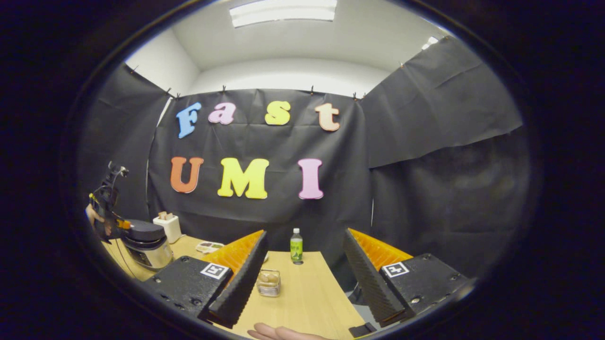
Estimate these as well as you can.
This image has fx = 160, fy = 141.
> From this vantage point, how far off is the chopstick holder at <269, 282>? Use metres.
0.363 m.
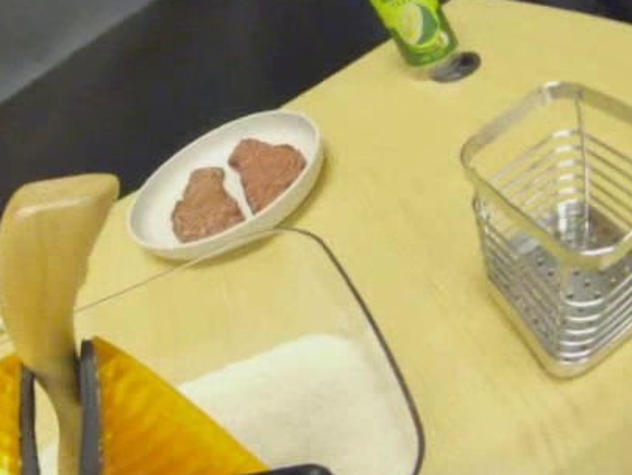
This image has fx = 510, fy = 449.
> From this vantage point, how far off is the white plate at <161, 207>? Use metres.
0.529 m.
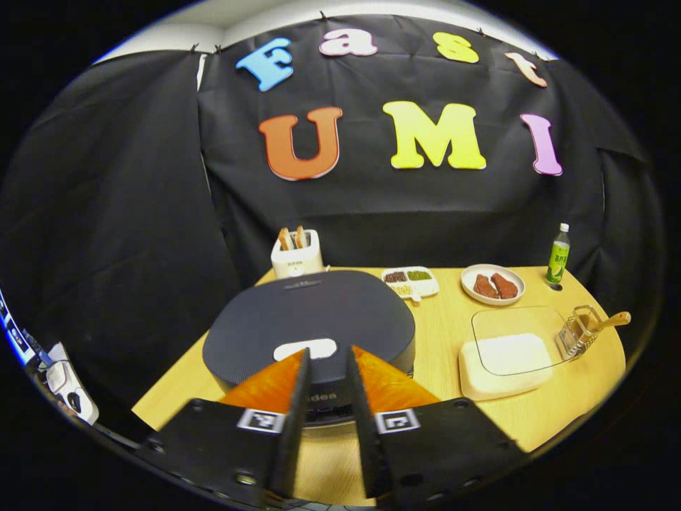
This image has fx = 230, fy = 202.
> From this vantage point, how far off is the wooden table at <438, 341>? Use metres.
0.429 m.
